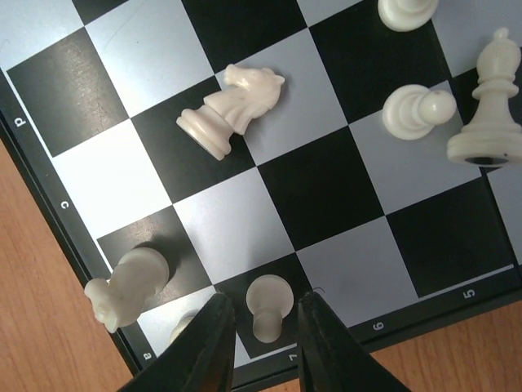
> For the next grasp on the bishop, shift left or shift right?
right
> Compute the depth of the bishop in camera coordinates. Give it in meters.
approximately 0.087 m
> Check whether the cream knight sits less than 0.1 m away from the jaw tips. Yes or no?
yes
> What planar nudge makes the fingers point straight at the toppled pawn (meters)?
right: 0.041 m; up: 0.055 m
